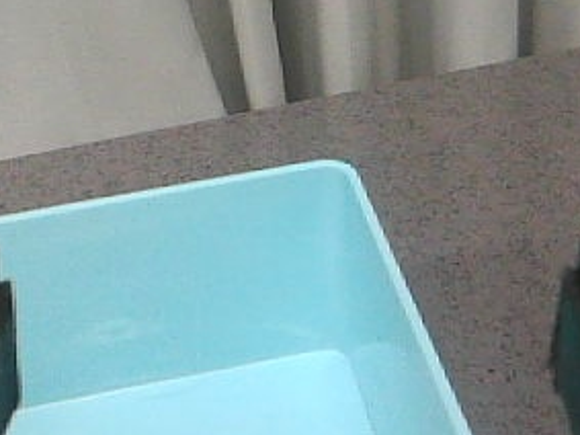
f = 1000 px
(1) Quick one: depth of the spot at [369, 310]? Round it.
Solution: That's 16 inches.
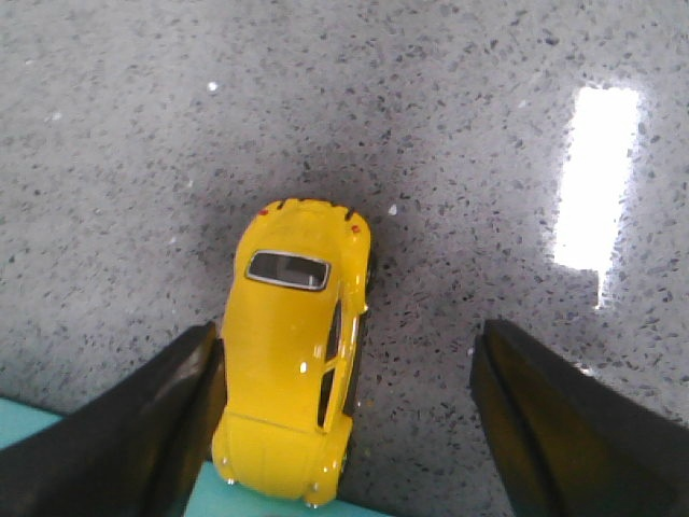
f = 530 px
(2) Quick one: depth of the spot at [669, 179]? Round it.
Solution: That's 6 inches.
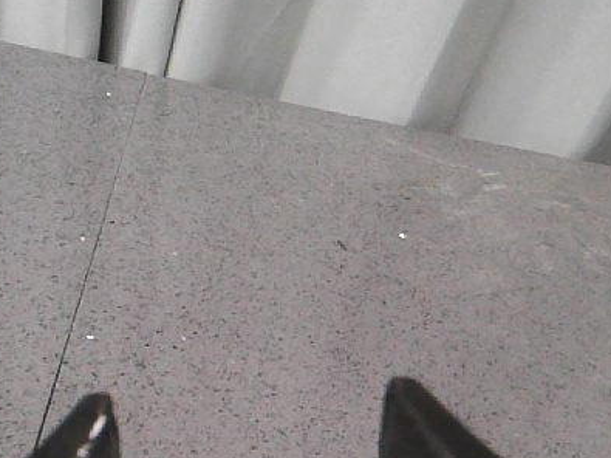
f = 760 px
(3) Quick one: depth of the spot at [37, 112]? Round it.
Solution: That's 22 inches.
